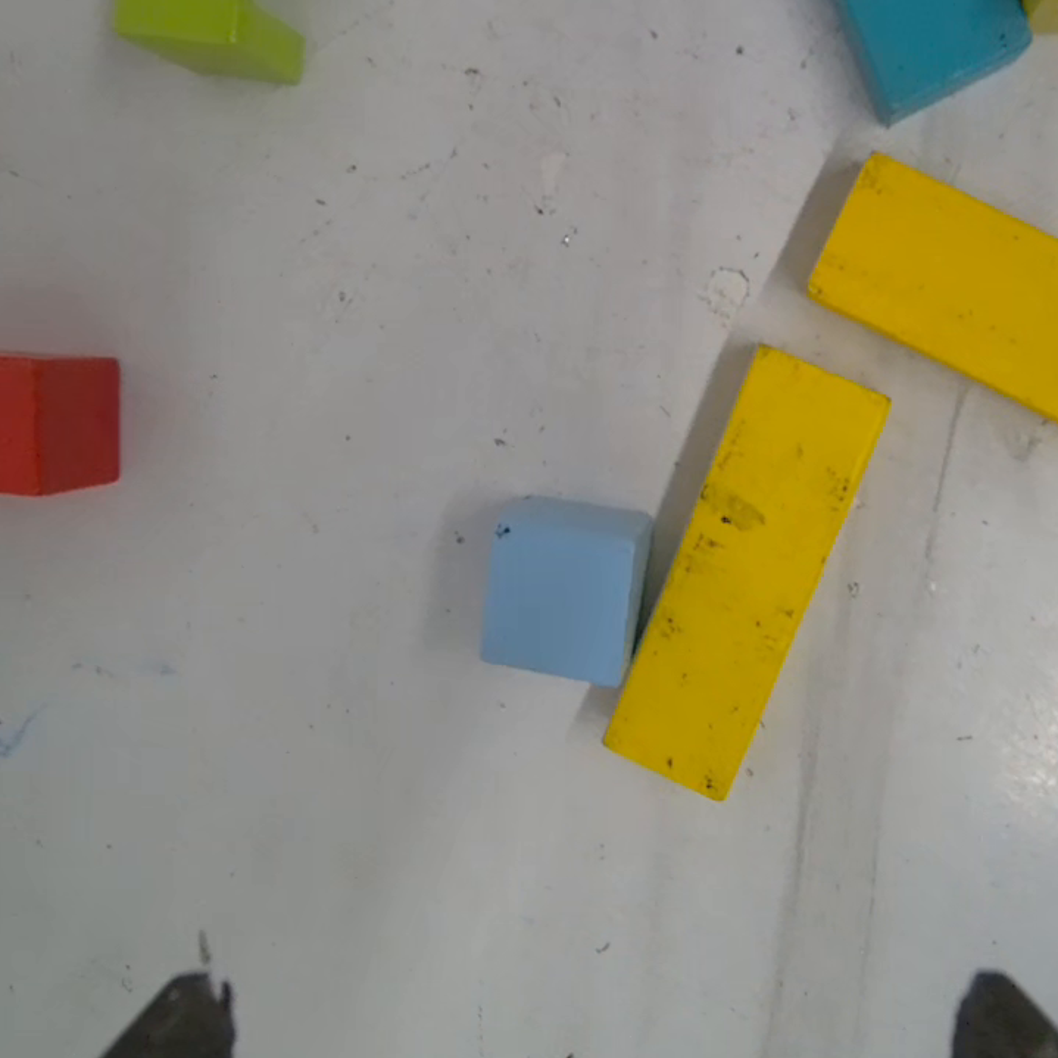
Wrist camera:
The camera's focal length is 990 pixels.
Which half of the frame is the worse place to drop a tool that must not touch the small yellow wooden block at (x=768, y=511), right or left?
Right.
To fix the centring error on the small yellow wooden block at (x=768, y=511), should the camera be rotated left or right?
Right.
